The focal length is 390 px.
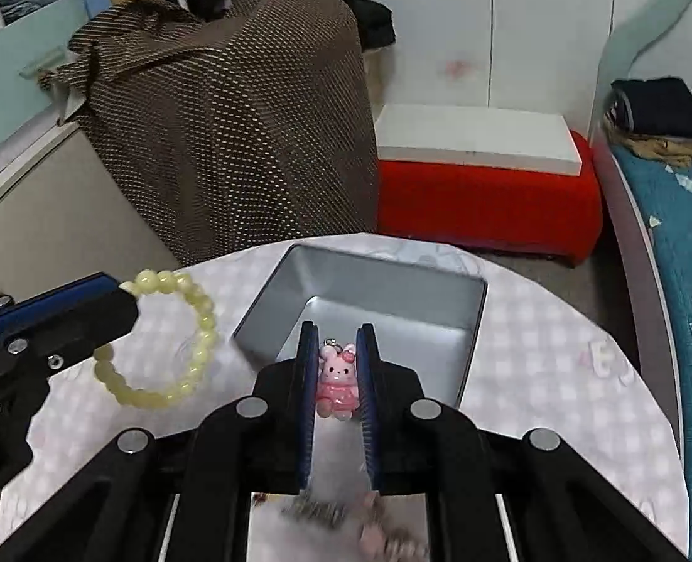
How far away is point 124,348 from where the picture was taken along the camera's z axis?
0.325m

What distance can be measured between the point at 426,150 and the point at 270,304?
2.945 ft

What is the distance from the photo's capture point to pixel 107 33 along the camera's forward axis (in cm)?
64.0

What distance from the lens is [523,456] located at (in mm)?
69

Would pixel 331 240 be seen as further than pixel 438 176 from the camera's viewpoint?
No

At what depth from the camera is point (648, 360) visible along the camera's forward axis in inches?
23.95

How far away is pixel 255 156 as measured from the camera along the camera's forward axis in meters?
0.617

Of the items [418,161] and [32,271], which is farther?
[418,161]

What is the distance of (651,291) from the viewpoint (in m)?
0.638

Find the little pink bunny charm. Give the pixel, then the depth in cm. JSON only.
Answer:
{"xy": [336, 380], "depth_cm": 12.6}

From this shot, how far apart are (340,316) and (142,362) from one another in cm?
18.5

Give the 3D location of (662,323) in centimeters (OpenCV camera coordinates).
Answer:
(62.0, 10.4, 57.3)

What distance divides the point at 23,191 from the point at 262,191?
521 mm

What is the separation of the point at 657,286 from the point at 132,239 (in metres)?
1.248

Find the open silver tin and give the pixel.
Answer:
[468,332]

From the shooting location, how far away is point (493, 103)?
1143 mm

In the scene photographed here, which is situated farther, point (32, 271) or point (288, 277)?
point (32, 271)

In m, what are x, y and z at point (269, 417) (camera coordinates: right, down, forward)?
(-0.016, 0.030, 0.080)

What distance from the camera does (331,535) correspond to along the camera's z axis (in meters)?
0.208
